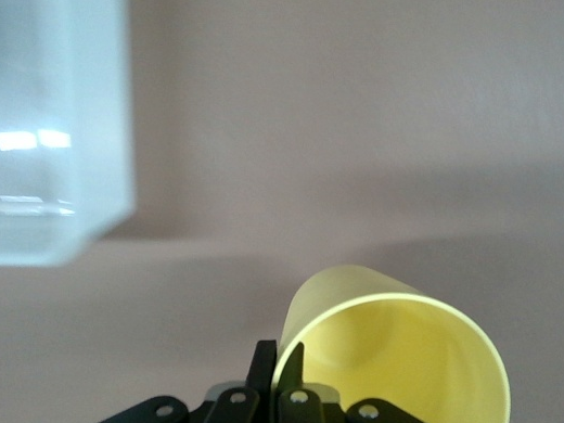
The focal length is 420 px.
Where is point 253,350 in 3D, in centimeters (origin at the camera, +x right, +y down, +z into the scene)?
(-2.1, 10.1, 30.3)

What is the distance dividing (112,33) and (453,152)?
24.0 centimetres

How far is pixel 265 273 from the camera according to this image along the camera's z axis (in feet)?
0.972

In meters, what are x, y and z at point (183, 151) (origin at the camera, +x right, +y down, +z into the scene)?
(-0.066, -0.040, 0.287)

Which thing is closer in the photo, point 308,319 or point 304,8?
point 308,319

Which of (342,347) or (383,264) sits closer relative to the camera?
(342,347)

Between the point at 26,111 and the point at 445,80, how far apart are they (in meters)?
0.279

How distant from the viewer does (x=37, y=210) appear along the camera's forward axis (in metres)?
0.294

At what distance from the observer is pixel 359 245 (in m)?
0.293

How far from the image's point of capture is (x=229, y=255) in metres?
0.295

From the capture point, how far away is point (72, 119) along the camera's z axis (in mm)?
286

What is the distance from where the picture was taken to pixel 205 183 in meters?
0.290

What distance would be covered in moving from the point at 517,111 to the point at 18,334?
1.257 ft

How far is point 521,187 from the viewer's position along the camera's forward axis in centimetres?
28.7

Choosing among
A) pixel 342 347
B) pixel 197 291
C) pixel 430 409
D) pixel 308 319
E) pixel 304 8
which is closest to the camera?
pixel 308 319

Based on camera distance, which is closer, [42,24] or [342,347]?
[342,347]

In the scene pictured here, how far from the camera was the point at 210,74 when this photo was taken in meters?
0.281

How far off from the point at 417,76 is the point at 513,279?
0.161m

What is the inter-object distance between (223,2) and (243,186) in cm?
11.8

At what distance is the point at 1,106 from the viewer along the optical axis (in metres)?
0.286

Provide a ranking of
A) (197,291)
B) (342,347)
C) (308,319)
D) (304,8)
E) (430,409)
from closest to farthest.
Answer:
(308,319)
(430,409)
(342,347)
(304,8)
(197,291)

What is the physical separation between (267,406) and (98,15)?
26.3 cm

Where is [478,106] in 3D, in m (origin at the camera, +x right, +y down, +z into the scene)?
(0.135, -0.071, 0.281)
